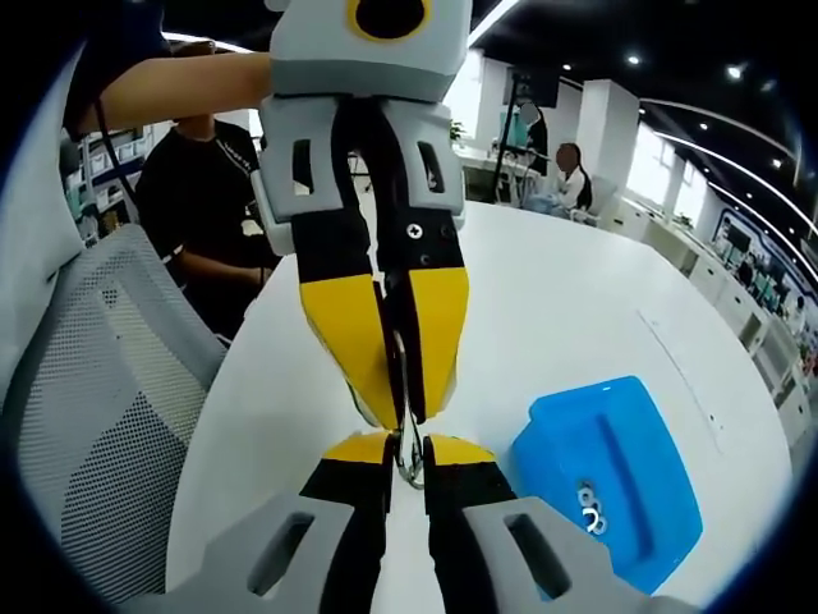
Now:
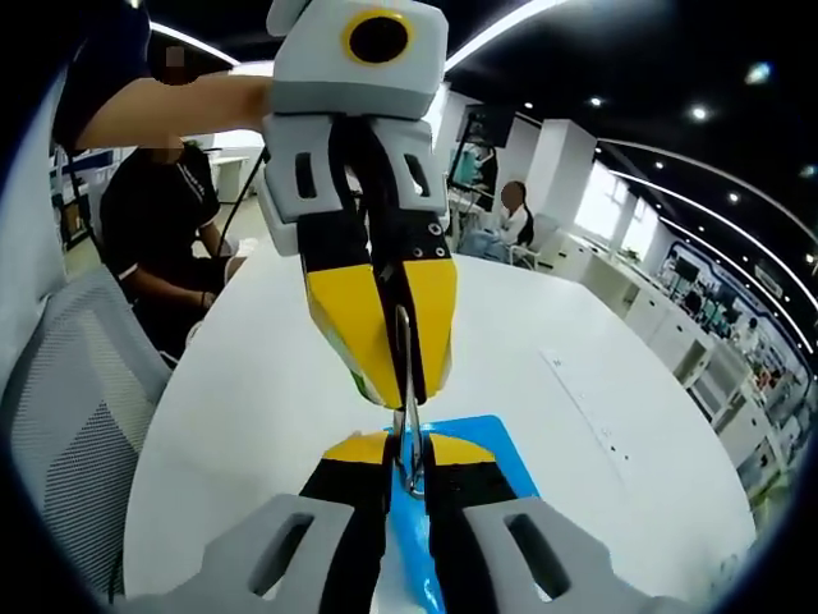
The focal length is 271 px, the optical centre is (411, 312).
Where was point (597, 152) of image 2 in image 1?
[641, 113]
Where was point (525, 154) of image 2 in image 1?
[571, 117]
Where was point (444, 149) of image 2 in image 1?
[491, 113]
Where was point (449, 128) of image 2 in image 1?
[492, 94]
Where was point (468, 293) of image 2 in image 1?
[555, 250]
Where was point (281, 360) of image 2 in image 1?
hidden
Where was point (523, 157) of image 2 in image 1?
[569, 121]
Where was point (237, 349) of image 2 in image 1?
hidden
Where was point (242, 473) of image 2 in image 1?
hidden
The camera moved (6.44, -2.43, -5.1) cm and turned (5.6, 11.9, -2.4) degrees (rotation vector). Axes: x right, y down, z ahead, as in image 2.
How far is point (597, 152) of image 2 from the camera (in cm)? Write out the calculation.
In image 1: (641, 113)
Lens distortion: too large to triangulate
Depth by eye ~ 348.1 cm
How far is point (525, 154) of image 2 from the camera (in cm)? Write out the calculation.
In image 1: (571, 117)
Lens distortion: too large to triangulate
Depth by eye ~ 373.4 cm
